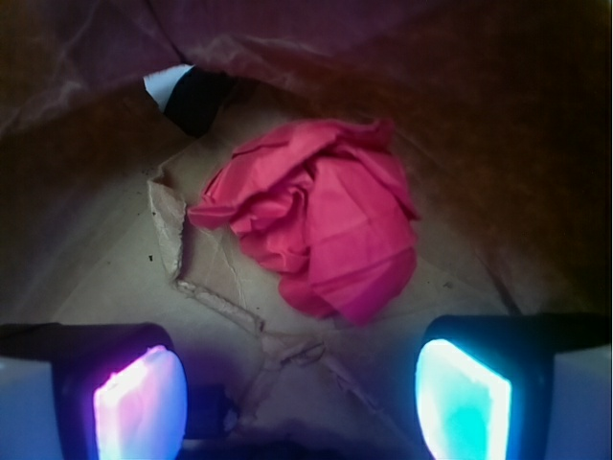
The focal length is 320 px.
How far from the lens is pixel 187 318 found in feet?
0.313

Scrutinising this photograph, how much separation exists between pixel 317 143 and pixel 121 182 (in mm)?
78

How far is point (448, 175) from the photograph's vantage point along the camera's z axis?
100 millimetres

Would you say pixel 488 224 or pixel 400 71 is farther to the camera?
pixel 488 224

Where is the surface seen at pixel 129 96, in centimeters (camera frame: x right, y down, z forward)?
(-5.4, -4.6, 10.3)

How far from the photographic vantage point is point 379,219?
0.218 ft

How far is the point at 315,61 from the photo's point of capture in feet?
0.240

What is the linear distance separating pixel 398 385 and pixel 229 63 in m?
0.100

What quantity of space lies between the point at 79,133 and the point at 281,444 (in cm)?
11.2

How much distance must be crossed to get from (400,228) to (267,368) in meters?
0.056

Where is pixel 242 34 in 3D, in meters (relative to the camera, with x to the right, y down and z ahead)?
(-0.011, -0.044, 0.067)

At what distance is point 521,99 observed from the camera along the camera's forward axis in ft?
0.231

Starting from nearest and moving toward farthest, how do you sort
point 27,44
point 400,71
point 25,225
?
1. point 27,44
2. point 400,71
3. point 25,225

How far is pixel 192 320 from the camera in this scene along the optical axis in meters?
0.095

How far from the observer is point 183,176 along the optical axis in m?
0.104

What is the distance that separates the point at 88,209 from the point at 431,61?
0.110m

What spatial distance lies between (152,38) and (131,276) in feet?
0.225

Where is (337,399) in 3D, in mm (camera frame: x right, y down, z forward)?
(13, 48, 90)

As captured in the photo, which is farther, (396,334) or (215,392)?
(396,334)

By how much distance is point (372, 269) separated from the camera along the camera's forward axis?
0.223ft

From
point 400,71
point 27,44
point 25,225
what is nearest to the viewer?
point 27,44

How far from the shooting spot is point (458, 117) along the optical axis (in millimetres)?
83
